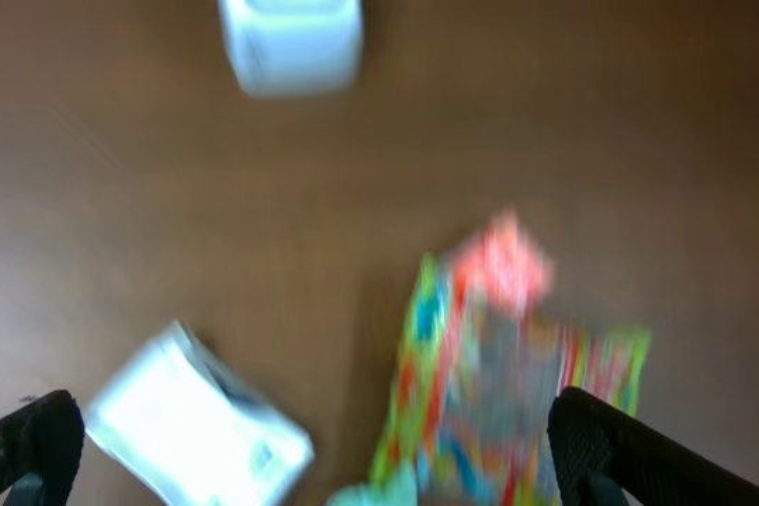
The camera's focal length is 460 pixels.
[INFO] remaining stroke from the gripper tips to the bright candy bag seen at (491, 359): 6.0 inches
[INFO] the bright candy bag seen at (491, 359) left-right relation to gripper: Right
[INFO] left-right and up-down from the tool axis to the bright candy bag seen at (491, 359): Right by 4.2 inches and down by 4.3 inches
